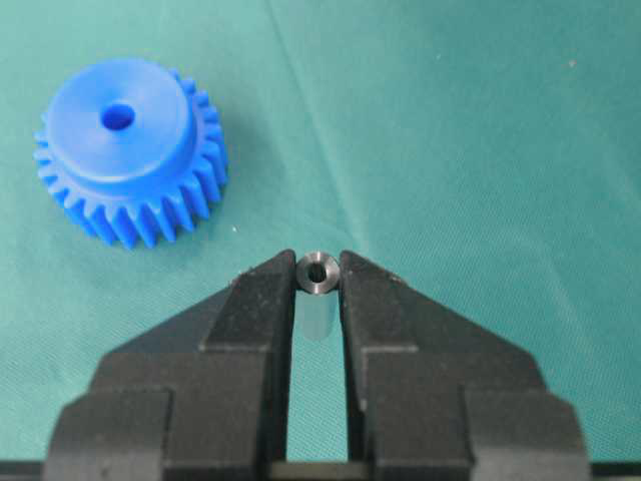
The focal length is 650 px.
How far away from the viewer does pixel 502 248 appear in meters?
0.294

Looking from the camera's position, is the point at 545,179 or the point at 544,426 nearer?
the point at 544,426

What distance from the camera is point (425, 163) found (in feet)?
1.018

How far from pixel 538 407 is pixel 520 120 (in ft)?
0.866

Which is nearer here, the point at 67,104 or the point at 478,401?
the point at 478,401

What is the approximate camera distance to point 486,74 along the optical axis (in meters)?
0.331

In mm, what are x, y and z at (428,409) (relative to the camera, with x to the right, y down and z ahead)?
(14, 20, 81)

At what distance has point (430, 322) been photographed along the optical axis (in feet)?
0.351

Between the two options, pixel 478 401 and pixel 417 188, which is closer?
pixel 478 401

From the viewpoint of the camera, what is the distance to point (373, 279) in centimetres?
13.0

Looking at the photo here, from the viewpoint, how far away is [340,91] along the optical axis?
32.6cm

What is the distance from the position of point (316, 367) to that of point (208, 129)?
0.111 metres

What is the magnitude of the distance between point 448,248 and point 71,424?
0.233 m

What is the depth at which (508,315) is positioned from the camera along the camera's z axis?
281 millimetres

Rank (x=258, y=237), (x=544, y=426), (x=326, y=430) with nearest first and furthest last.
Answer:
(x=544, y=426) → (x=326, y=430) → (x=258, y=237)

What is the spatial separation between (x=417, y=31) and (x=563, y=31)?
3.04 inches

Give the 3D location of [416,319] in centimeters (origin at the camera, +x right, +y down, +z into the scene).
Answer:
(1.7, 1.2, 10.9)

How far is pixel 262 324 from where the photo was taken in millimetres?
108

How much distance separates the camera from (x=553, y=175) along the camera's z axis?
0.309 meters

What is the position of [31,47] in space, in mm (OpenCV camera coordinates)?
(-146, -104, 334)

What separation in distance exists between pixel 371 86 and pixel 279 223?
0.088 metres

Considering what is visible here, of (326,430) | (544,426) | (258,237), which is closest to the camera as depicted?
(544,426)
